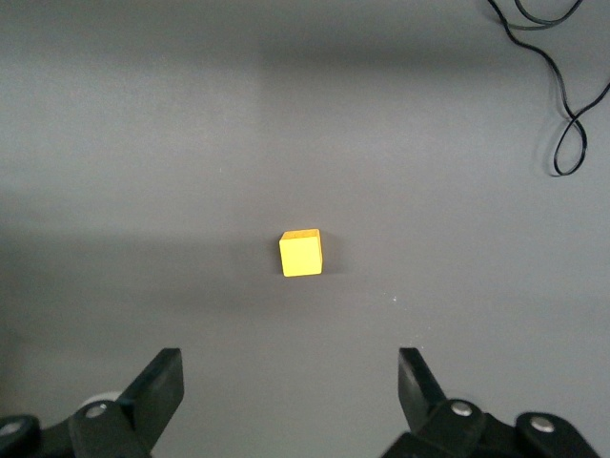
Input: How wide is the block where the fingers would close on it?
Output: Just about 5.2 centimetres.
